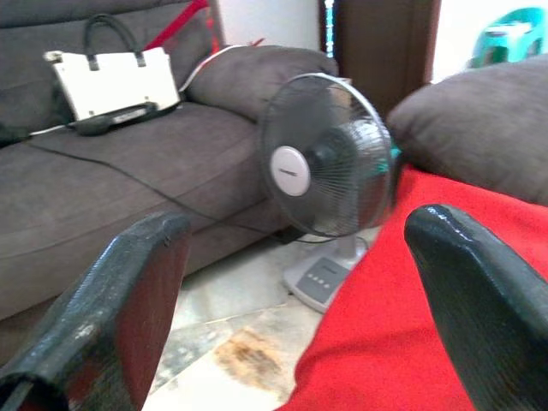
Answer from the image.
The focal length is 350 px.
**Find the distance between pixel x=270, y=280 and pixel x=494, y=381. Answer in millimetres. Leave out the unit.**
925

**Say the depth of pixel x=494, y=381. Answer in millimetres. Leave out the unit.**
66

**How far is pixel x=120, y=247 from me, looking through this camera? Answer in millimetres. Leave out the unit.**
73

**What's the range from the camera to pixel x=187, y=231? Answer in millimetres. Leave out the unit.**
103

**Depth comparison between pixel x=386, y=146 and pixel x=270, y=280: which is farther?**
pixel x=270, y=280

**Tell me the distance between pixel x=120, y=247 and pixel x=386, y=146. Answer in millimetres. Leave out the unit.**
558

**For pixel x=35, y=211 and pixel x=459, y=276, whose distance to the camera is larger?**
pixel x=35, y=211

